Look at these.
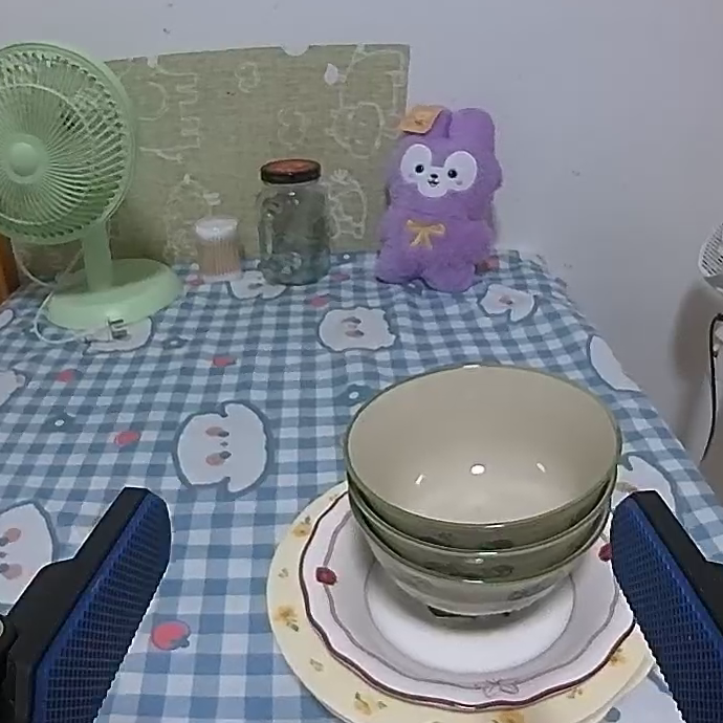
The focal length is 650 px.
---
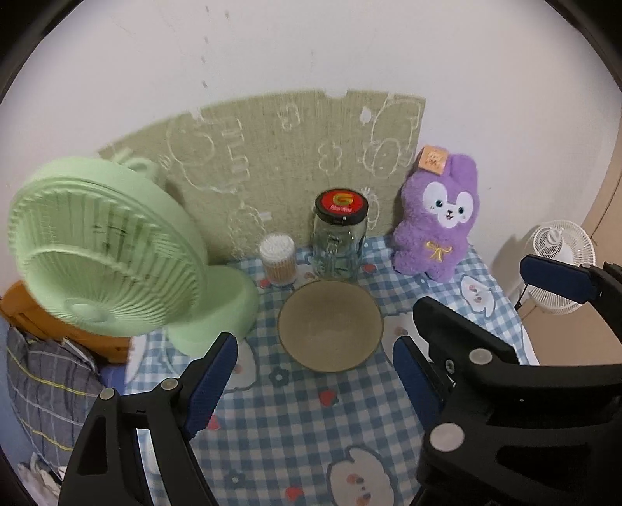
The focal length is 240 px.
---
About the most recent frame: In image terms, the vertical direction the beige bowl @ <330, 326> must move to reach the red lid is up.
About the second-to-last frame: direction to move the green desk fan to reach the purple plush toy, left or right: right
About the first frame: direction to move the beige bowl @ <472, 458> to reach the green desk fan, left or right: left
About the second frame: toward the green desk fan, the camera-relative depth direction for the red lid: closer
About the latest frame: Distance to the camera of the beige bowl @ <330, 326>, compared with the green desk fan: farther.
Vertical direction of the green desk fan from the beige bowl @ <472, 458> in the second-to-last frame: up
